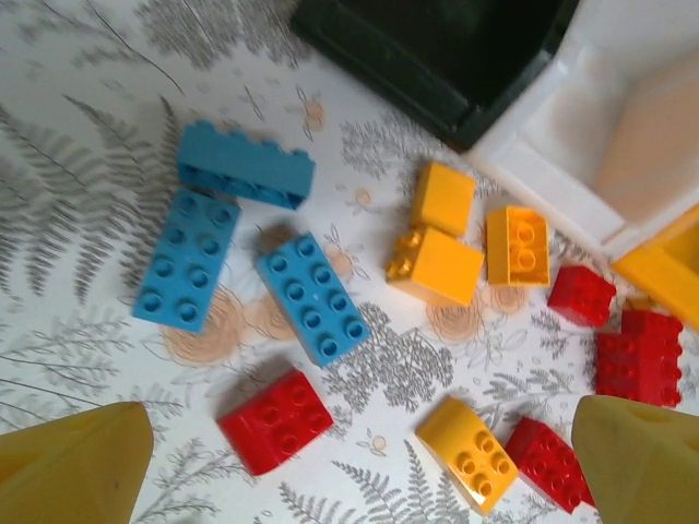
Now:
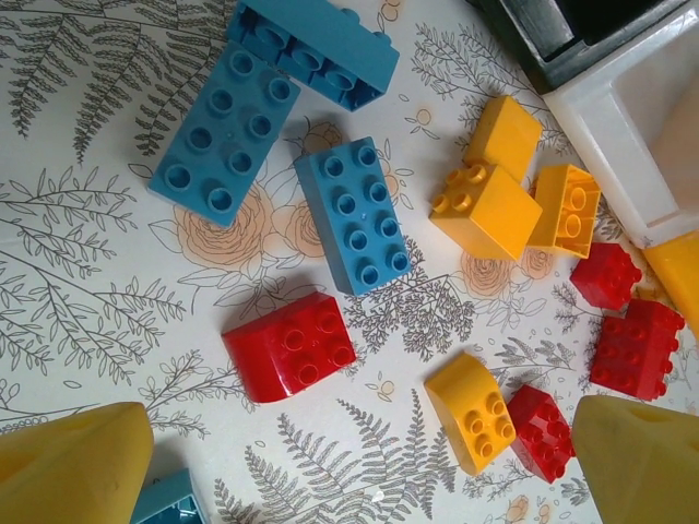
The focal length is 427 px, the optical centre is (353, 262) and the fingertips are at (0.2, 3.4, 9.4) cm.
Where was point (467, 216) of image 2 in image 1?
[410, 277]
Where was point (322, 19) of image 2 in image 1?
[245, 155]
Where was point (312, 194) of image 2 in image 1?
[271, 288]
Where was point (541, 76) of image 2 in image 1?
[455, 142]
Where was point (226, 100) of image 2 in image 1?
[181, 235]
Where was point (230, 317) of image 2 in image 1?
[221, 404]
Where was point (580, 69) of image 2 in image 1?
[483, 128]
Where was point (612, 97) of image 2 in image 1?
[522, 143]
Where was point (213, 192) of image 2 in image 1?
[181, 308]
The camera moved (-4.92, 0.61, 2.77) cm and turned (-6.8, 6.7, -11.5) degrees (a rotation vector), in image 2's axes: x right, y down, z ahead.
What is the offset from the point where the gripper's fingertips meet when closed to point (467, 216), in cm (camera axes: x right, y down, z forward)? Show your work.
Match in image 1: (410, 277)
Lens distortion: small
With the camera's turn undone = (410, 277) rotated by (6.8, -6.7, 11.5) degrees = (361, 233)
Shift in x = 361 - 467 = -106 px
Pixels from centre = 361 - 353 = 8 px
Depth = (focal length × move right - pixels from centre × move ahead) / shift = (427 × (-4.92) - 8 × 2.77) / (-106) = (-2100.84 - 22.16) / (-106) = -2123 / (-106) = 20.0 cm
Right of the camera = (x - centre x) × depth / focal length = (467 - 353) × 20.0 / 427 = 5.3 cm
Down from the camera = (y - centre y) × depth / focal length = (216 - 262) × 20.0 / 427 = -2.2 cm
From the fingertips = (right, down, depth) - fingertips = (5.3, -2.2, 20.0) - (0.2, 3.4, 9.4) = (5.1, -5.6, 10.6) cm
Between the fingers? no
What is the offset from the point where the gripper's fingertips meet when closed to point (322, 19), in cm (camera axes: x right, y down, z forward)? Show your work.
Match in image 1: (245, 155)
Lens distortion: small
With the camera's turn undone = (245, 155) rotated by (6.8, -6.7, 11.5) degrees = (216, 68)
Shift in x = 216 - 322 = -106 px
Pixels from centre = 216 - 353 = -137 px
Depth = (focal length × move right - pixels from centre × move ahead) / shift = (427 × (-4.92) - (-137) × 2.77) / (-106) = (-2100.84 - (-379.49)) / (-106) = -1721.35 / (-106) = 16.2 cm
Right of the camera = (x - centre x) × depth / focal length = (322 - 353) × 16.2 / 427 = -1.2 cm
Down from the camera = (y - centre y) × depth / focal length = (19 - 262) × 16.2 / 427 = -9.2 cm
From the fingertips = (right, down, depth) - fingertips = (-1.2, -9.2, 16.2) - (0.2, 3.4, 9.4) = (-1.4, -12.6, 6.8) cm
Between the fingers? no
